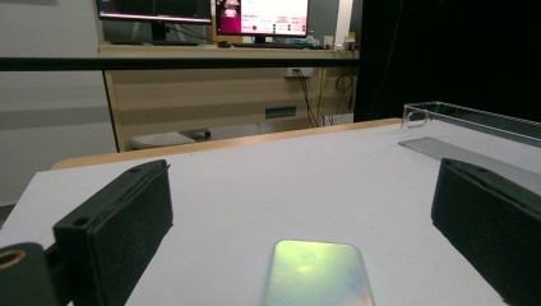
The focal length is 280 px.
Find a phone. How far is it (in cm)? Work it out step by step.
Pixel: (318, 273)
Endpoints: (269, 272), (366, 272)
Apparent size = 366 - 269 = 97 px
Real size ≈ 7.8 cm
Depth = focal length × real size / apparent size = 280 × 7.8 / 97 = 22.5 cm
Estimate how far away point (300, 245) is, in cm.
24.8
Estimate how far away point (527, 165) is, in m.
0.417
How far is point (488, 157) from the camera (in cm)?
44.5
